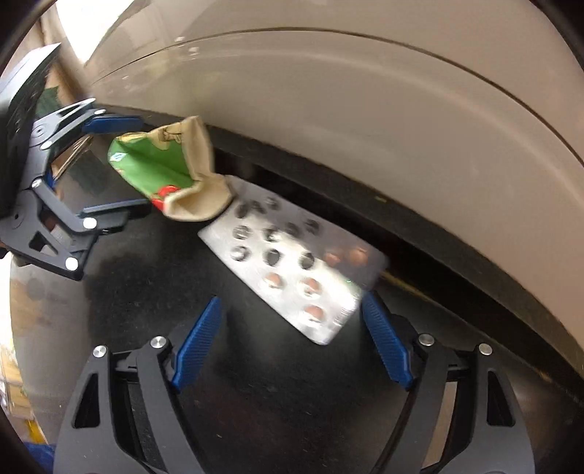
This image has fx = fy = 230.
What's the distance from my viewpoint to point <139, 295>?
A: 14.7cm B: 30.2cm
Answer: A
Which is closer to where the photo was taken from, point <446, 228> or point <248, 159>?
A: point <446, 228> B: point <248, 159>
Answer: A
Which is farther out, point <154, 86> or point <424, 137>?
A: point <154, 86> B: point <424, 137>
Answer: A
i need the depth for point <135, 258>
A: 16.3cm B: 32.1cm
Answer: A
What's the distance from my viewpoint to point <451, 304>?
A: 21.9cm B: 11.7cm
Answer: B
